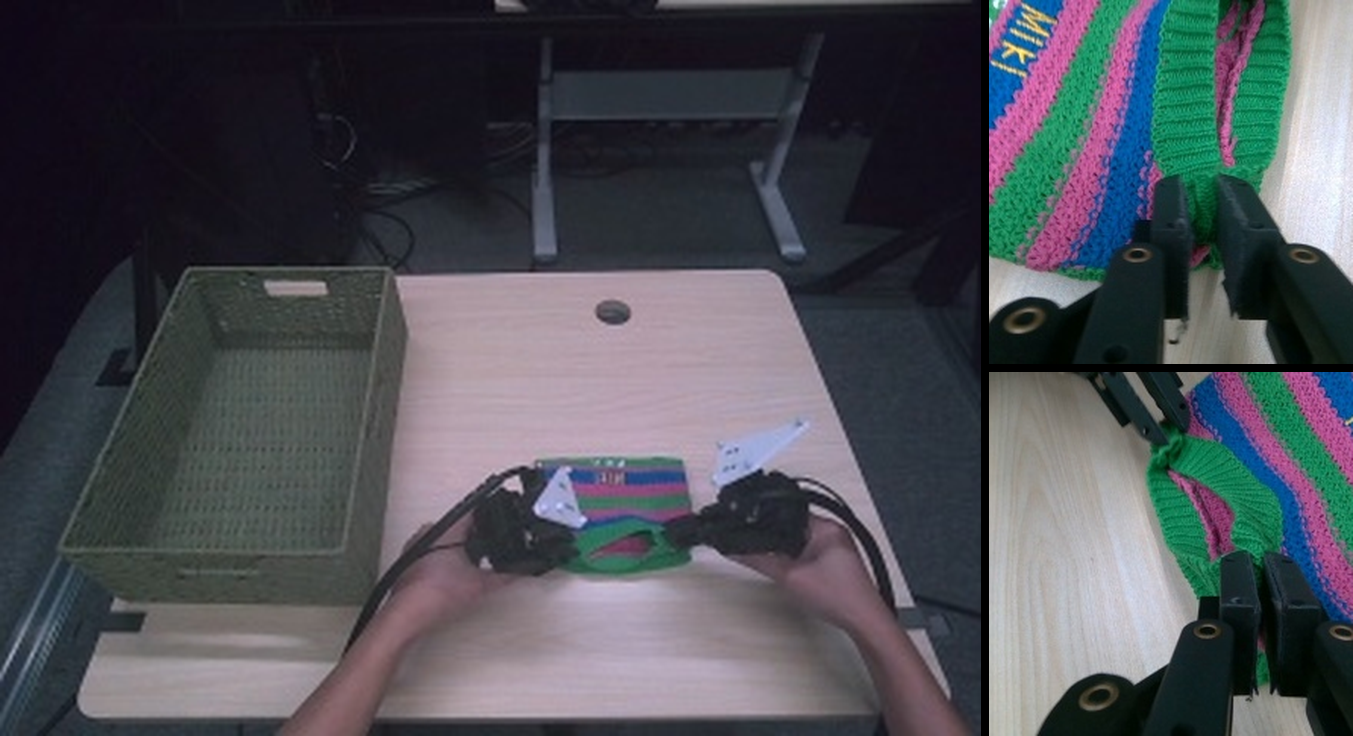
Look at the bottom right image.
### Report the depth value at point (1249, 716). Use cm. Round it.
12 cm

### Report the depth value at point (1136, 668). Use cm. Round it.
14 cm

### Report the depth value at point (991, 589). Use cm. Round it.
18 cm

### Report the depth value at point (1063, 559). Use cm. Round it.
18 cm

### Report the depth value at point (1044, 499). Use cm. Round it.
20 cm

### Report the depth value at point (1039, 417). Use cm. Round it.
23 cm

